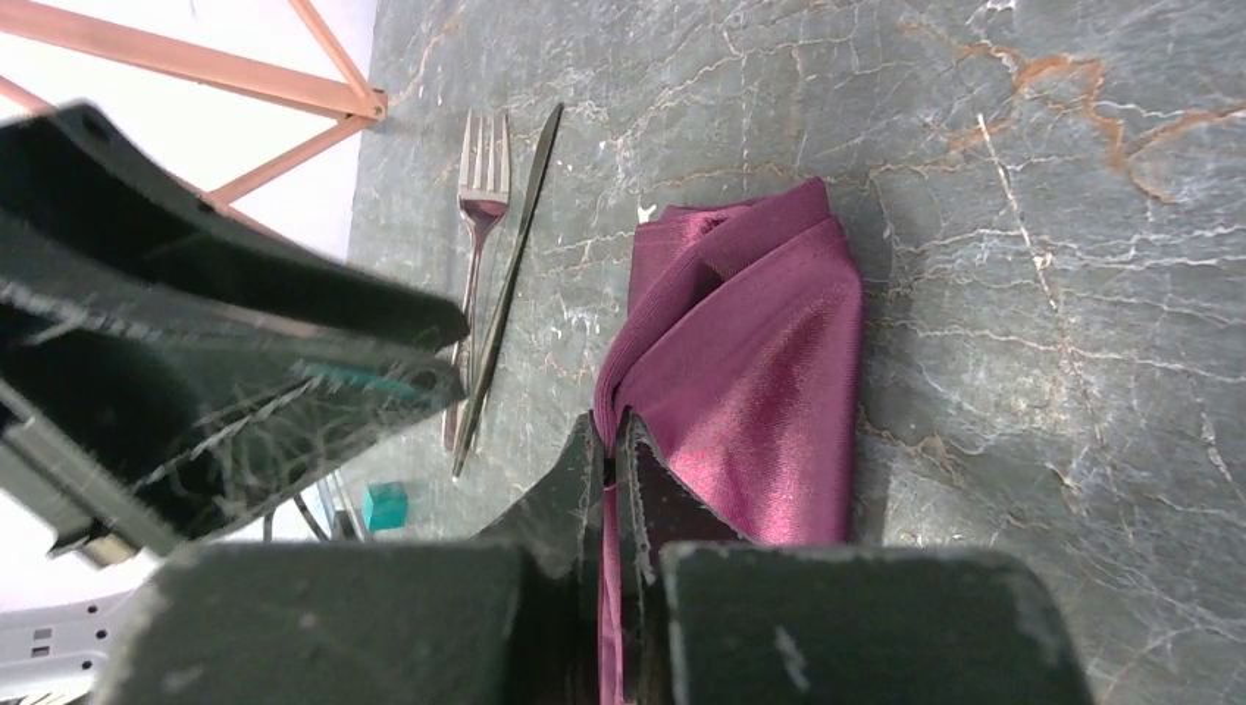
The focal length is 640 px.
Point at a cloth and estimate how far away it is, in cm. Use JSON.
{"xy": [733, 360], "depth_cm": 15.2}
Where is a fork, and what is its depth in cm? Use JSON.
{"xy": [482, 184], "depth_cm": 35.9}
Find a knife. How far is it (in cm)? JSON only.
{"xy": [525, 219], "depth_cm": 31.8}
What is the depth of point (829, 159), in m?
0.171
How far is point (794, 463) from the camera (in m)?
0.148
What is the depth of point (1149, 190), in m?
0.114
